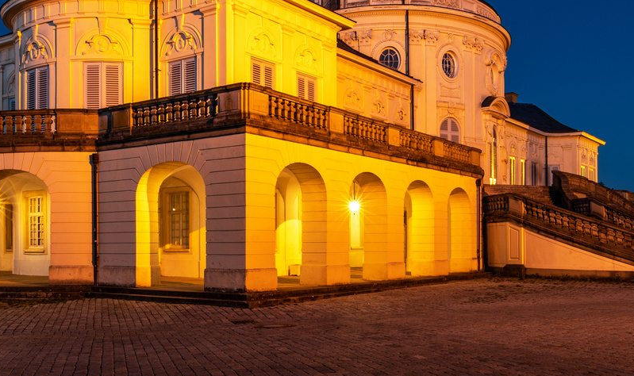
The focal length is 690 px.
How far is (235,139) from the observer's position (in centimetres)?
1753

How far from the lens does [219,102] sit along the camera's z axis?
18.3 metres

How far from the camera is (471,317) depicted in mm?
15361

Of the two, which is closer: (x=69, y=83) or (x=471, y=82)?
(x=69, y=83)

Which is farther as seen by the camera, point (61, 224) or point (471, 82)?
point (471, 82)

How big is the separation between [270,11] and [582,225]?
49.9ft

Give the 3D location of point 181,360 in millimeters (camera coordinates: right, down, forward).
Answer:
(-1968, 2465, 9832)

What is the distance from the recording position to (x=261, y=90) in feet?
59.2

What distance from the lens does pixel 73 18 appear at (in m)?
23.3

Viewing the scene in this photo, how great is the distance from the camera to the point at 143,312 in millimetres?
15830

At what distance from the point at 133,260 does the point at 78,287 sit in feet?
5.94

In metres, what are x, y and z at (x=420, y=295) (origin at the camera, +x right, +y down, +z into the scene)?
(2.93, 3.11, 20.58)

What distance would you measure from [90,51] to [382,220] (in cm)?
1169

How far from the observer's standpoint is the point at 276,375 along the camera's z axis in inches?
346

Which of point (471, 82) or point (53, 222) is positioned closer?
point (53, 222)

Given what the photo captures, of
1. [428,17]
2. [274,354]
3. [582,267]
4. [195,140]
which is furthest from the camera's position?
[428,17]

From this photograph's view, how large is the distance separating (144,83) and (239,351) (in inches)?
615

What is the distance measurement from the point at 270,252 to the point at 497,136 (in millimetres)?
28531

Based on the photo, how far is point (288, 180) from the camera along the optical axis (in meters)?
25.4

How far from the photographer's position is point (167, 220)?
24.0 meters

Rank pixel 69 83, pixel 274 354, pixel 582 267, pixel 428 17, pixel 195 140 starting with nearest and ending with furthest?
1. pixel 274 354
2. pixel 195 140
3. pixel 69 83
4. pixel 582 267
5. pixel 428 17

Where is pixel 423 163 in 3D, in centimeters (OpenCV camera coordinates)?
(379, -91, 2571)

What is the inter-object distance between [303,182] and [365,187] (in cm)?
375
